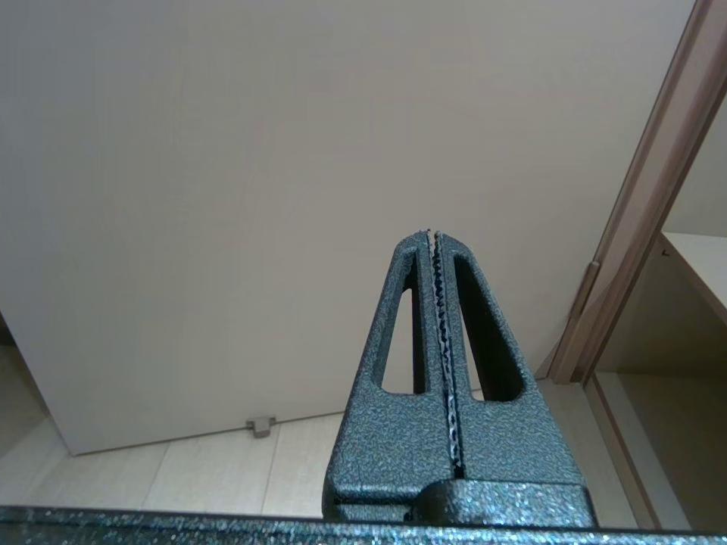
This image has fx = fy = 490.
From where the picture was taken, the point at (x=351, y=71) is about 552 millimetres away.
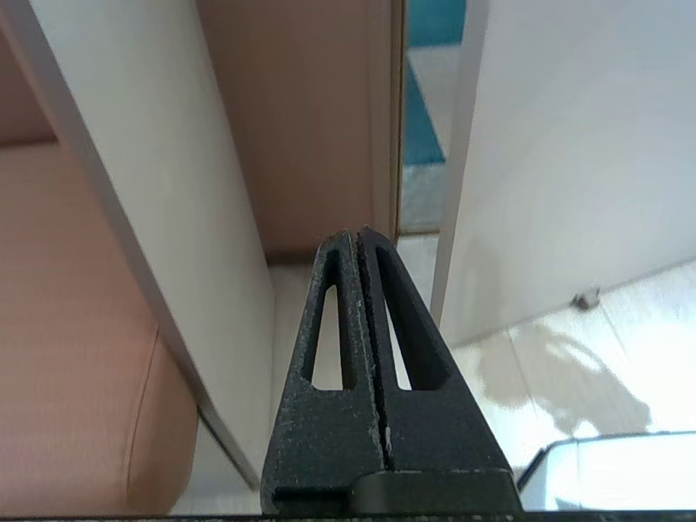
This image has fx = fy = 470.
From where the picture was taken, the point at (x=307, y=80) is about 799 millimetres away.
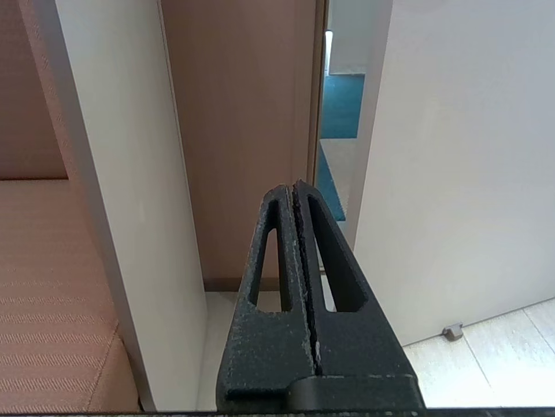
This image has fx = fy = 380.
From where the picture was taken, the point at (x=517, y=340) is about 898 millimetres away.
